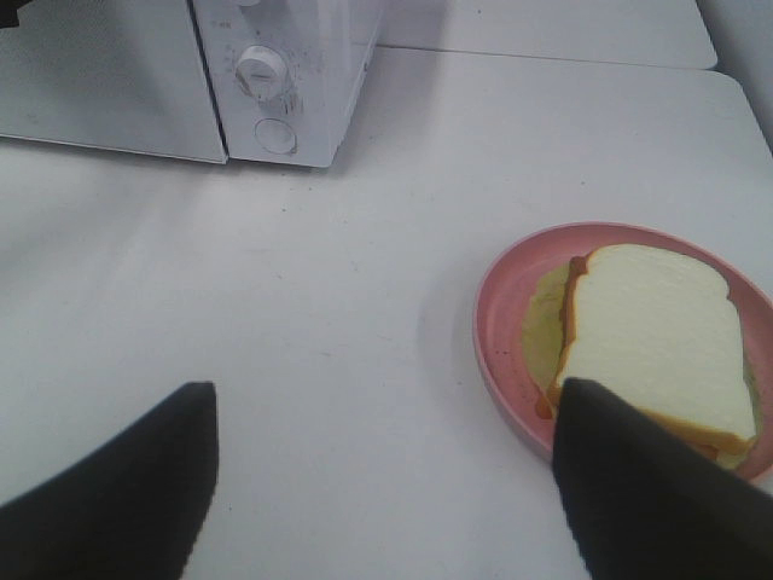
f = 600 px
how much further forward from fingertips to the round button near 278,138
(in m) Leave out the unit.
0.419
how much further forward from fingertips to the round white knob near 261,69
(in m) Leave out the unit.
0.372
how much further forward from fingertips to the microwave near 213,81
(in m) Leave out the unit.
0.404
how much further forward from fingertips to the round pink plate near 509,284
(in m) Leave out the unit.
0.303
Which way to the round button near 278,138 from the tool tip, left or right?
left
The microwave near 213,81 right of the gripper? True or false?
false
